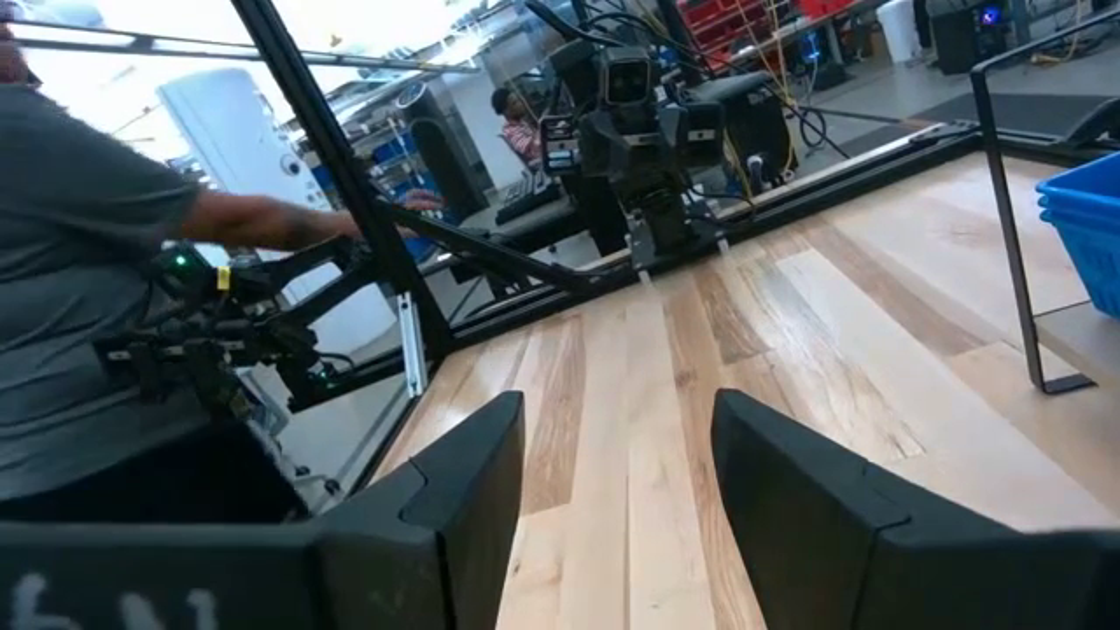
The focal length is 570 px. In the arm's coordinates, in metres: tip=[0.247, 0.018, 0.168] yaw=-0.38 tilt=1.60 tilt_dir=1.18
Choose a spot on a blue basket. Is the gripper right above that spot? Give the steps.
Blue basket: at (1078, 200)
Where the gripper would land: below the picture
Gap right in the picture ≈ 0.205 m
Gap up in the picture ≈ 0.156 m
Picture right, in the arm's axes = (cos(yaw), sin(yaw)) = (cos(-0.38), sin(-0.38)) = (0.929, -0.371)
Picture up, in the arm's axes = (-sin(yaw), cos(yaw)) = (0.371, 0.929)
Move = gap right * picture right + gap up * picture up = 0.205 * (0.929, -0.371) + 0.156 * (0.371, 0.929) = (0.248, 0.069) m
New position = tip + move = (0.247, 0.018) + (0.248, 0.069) = (0.495, 0.087) m
Distance to move = sqrt(0.248^2 + 0.069^2) = 0.257 m
Lined up (within 0.02 m)? 0.257 >= 0.02, so no
